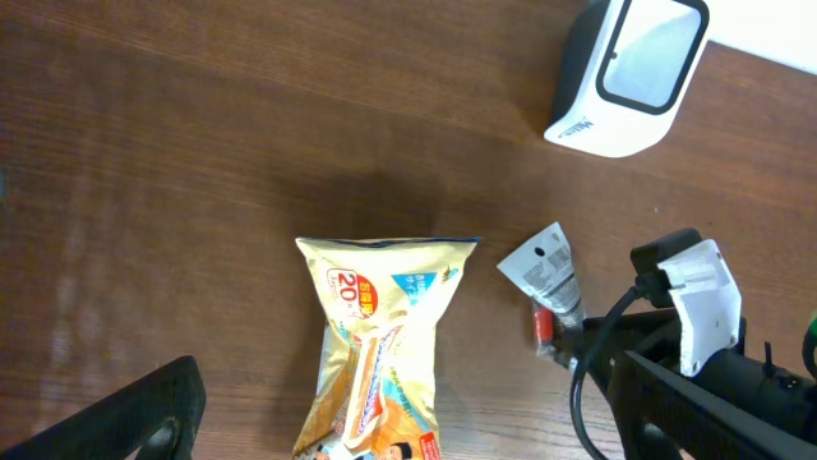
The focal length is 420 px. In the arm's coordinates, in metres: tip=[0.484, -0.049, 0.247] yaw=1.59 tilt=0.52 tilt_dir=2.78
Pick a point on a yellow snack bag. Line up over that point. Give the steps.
Yellow snack bag: pixel (387, 280)
Going straight down, the gripper lands at: (350, 288)
Offset right in the picture: about 0.026 m
Offset up in the picture: about 0.003 m
Picture right, in the arm's axes = (cos(yaw), sin(yaw)) = (cos(1.59), sin(1.59)) = (-0.019, 1.000)
Picture up, in the arm's axes = (-sin(yaw), cos(yaw)) = (-1.000, -0.019)
Move = offset right * picture right + offset up * picture up = 0.026 * (-0.019, 1.000) + 0.003 * (-1.000, -0.019) = (-0.003, 0.026) m
Target = tip + move = (0.484, -0.049) + (-0.003, 0.026) = (0.481, -0.023) m
Distance to move = sqrt((-0.003)^2 + 0.026^2) = 0.026 m
Already lined up (within 0.02 m)? 0.026 >= 0.02, so no
